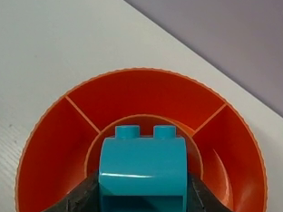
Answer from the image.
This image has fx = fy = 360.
distance the teal-blue lego at (142, 184) to the spot at (249, 197): 11.3cm.
distant one of the spot at (135, 0), the teal-blue lego at (142, 184): The spot at (135, 0).
the spot at (15, 52) distance from viewpoint: 35.2cm.
the spot at (104, 35) depth value: 36.2cm.
depth of the spot at (249, 197): 22.0cm.
proximity winner the spot at (142, 100) vs the spot at (143, 164): The spot at (143, 164).
